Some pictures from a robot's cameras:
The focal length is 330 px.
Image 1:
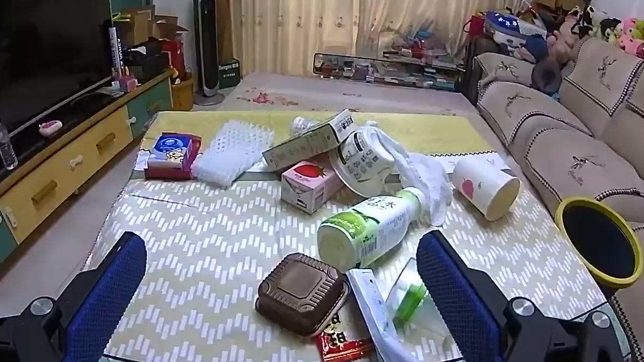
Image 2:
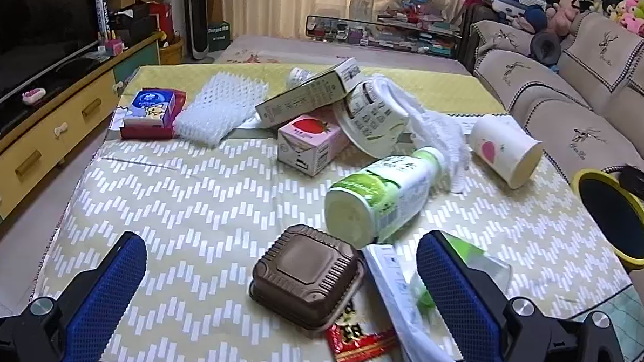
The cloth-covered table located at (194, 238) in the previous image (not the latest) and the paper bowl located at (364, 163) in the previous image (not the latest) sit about 230 millimetres from each other.
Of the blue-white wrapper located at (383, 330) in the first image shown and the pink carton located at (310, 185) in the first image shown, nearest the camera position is the blue-white wrapper.
